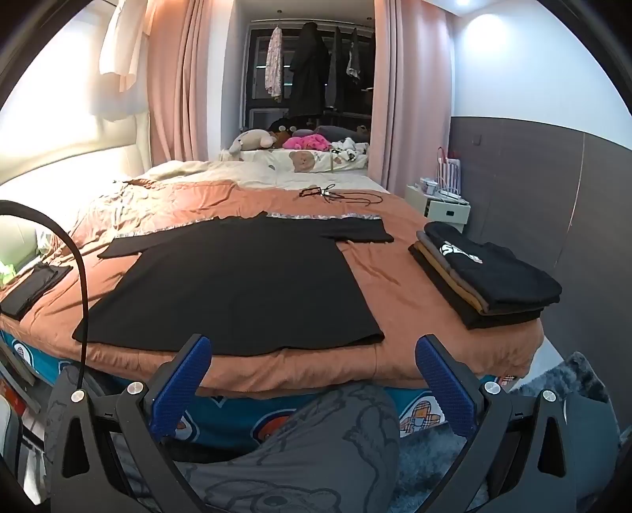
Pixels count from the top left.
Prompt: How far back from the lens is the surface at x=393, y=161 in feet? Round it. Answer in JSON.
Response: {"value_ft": 6}

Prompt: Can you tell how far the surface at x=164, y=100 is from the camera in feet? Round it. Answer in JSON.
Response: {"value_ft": 4}

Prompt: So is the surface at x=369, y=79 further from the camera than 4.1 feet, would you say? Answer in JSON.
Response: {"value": true}

